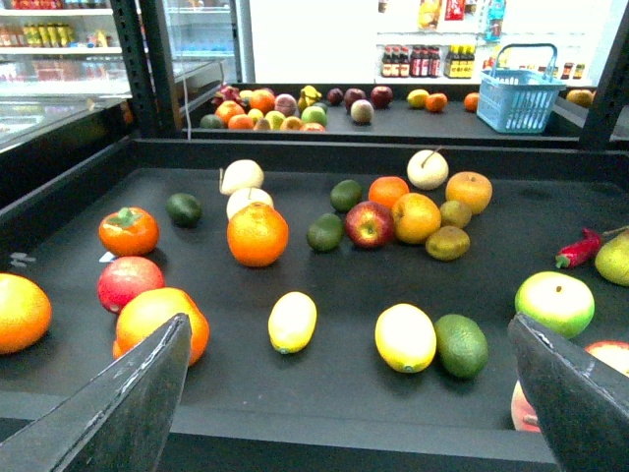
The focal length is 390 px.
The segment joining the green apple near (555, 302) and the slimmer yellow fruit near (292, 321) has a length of 31.9 cm.
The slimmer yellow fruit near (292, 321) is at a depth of 47.8 cm.
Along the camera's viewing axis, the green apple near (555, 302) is 46.9 cm out.
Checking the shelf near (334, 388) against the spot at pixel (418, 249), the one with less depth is the shelf near (334, 388).
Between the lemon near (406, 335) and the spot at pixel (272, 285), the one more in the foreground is the lemon near (406, 335).
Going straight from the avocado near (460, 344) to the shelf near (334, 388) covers 15.0 cm.
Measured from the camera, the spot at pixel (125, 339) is 42.0 cm away.
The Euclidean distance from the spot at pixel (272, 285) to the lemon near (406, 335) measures 24.5 cm.
